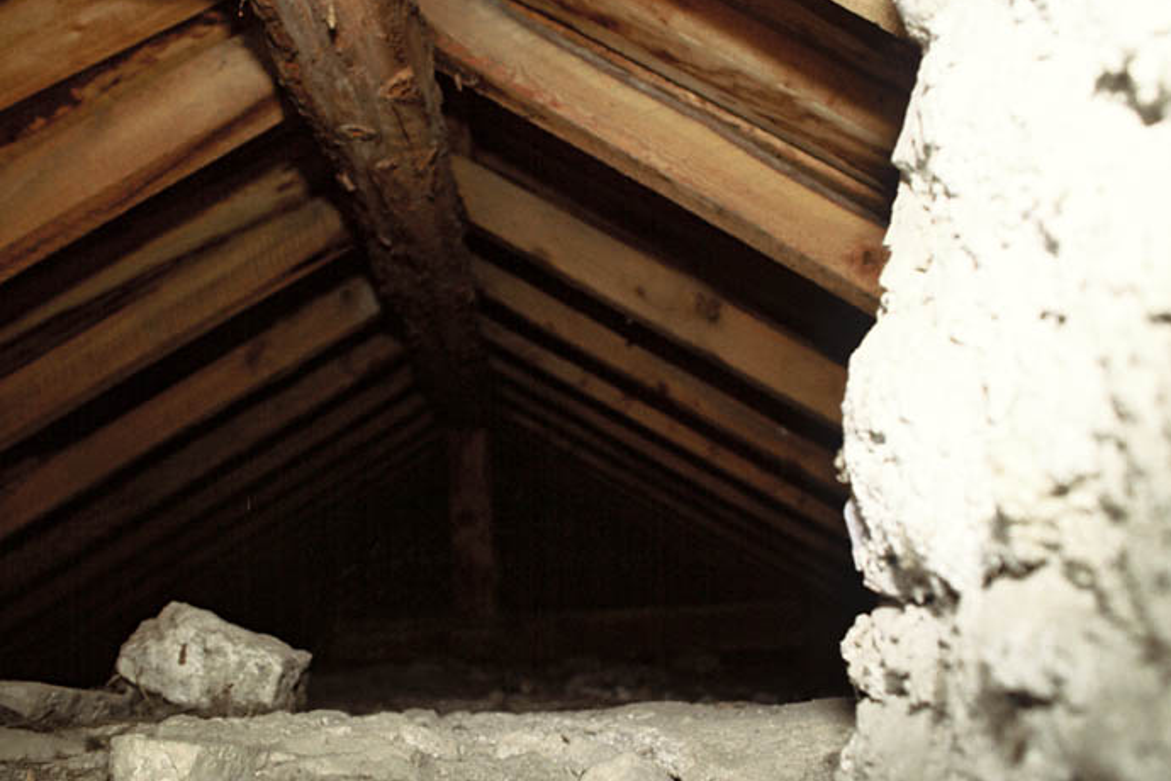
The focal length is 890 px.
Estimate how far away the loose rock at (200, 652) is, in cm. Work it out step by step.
Edges: (130, 636), (299, 703)
True size ≈ 36.2 cm
Size in pixels = sqrt((299 - 130)^2 + (703 - 636)^2) = 182 px
Depth = focal length * true size / size in pixels = 890 * 36.2 / 182 = 177.0 cm
